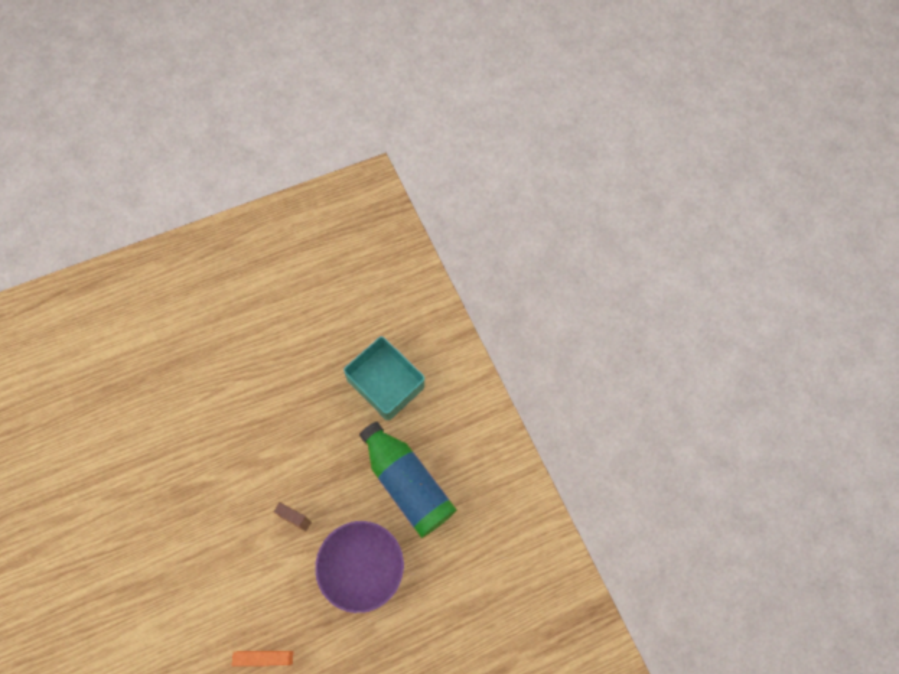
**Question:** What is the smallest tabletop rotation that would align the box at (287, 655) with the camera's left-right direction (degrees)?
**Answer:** 1

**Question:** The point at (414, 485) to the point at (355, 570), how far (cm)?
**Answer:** 13.0

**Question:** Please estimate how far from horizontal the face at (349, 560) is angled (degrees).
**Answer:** 0

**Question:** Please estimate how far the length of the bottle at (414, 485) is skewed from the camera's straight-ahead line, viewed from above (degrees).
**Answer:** 42

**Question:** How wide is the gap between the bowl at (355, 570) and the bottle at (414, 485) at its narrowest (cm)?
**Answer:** 2.5

